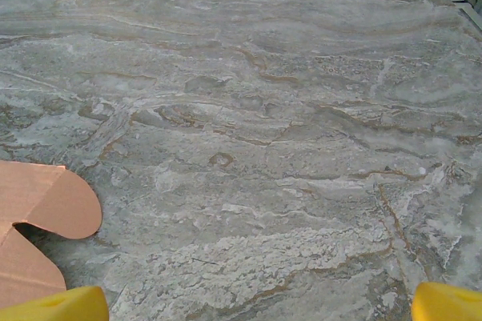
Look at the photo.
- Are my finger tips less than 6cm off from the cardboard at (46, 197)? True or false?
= False
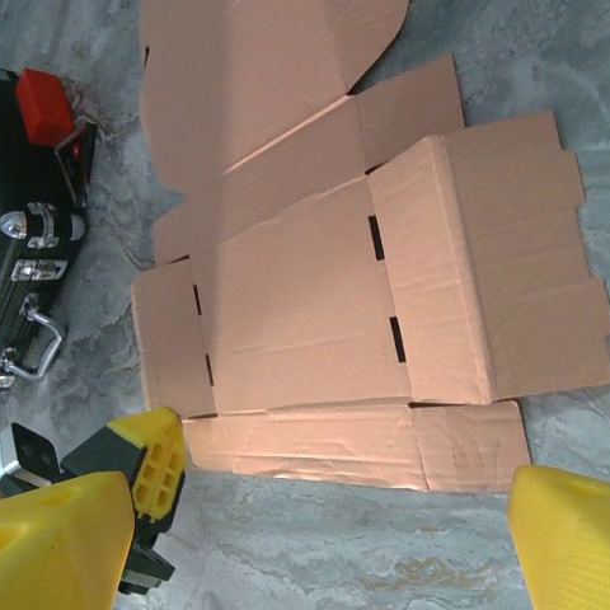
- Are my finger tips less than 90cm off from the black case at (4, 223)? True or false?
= True
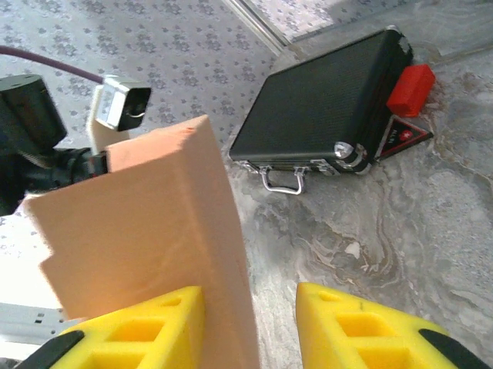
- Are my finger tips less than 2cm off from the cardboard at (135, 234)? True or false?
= False
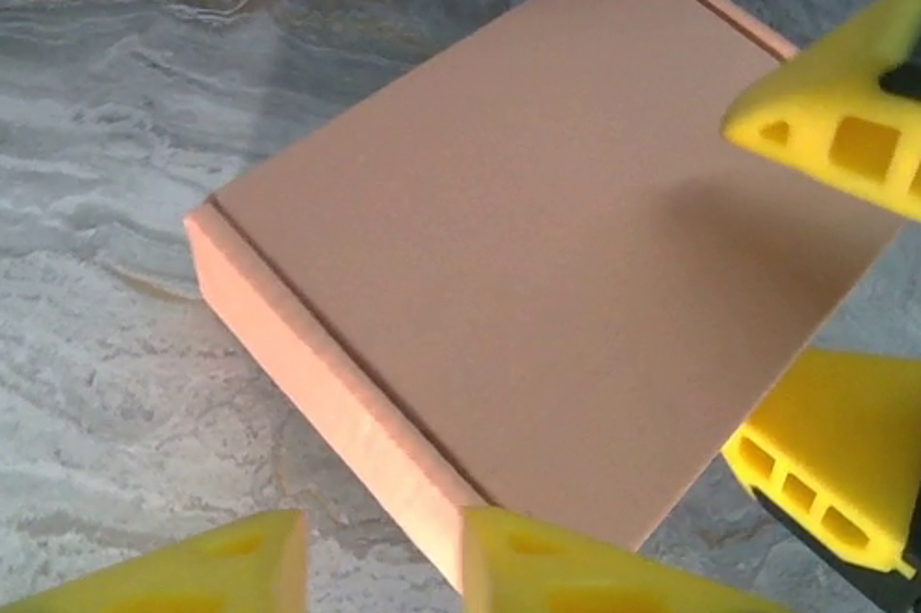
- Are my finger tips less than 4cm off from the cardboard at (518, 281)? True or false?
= False
